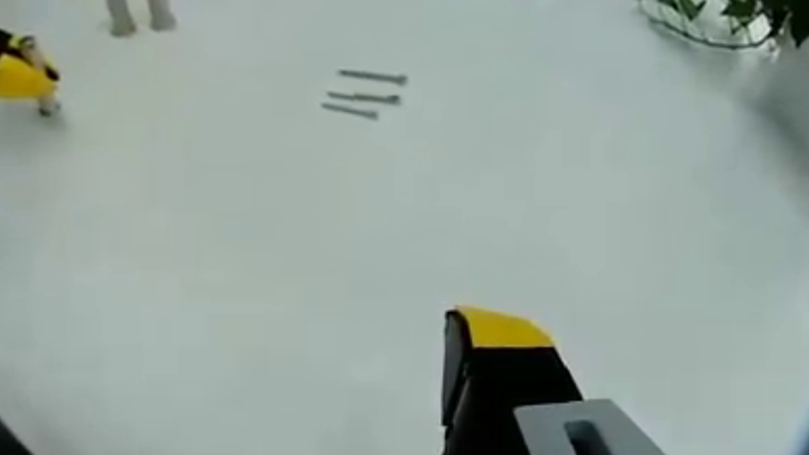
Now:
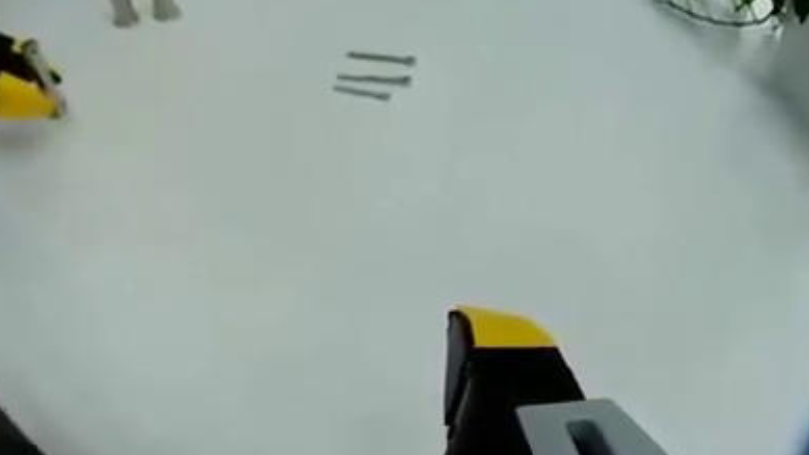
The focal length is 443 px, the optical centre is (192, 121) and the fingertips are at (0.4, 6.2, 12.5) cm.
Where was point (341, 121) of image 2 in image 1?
[331, 137]
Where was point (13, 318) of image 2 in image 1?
[7, 319]
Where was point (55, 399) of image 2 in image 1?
[46, 401]
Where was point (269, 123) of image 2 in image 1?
[259, 138]
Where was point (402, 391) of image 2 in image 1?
[390, 401]
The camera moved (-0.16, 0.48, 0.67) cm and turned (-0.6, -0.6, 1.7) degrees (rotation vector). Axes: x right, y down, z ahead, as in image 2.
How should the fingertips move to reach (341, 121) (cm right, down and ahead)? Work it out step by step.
Match in image 1: (331, 137)
Lens distortion: small
Without the rotation = (331, 137) rotated by (0.6, 0.6, -1.7) degrees = (336, 128)
Disparity in y = 128 - 121 = 7 px, too small to triangulate
Depth: about 26.6 cm
Right of the camera: about 9.3 cm
Down from the camera: about 0.0 cm
Offset = (right, down, depth) - fingertips = (9.3, 0.0, 26.6) - (0.4, 6.2, 12.5) = (8.9, -6.2, 14.1) cm
Is that point where the fingertips would close? no
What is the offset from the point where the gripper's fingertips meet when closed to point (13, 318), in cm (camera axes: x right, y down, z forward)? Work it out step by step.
Match in image 1: (7, 319)
Lens distortion: too large to triangulate
Depth: about 19.7 cm
Right of the camera: about -9.1 cm
Down from the camera: about 10.1 cm
Offset = (right, down, depth) - fingertips = (-9.1, 10.1, 19.7) - (0.4, 6.2, 12.5) = (-9.5, 3.9, 7.2) cm
Is that point where the fingertips would close? no
